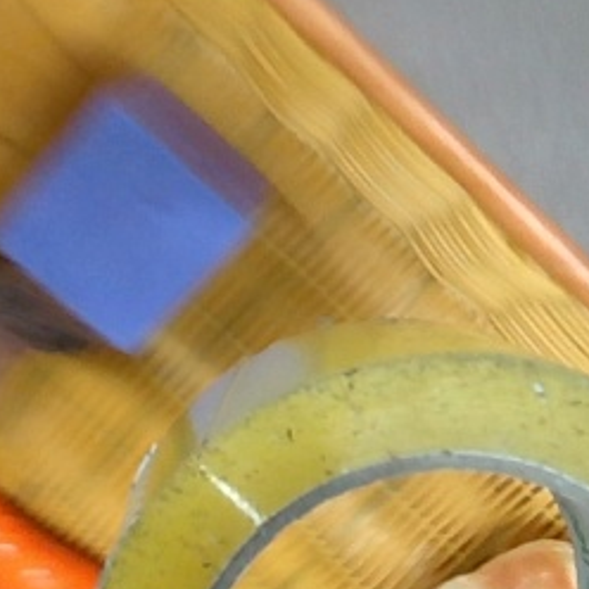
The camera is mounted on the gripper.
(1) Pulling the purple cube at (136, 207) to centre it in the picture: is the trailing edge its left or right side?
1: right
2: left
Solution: 2
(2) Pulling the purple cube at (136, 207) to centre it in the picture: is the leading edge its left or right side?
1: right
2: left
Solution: 1
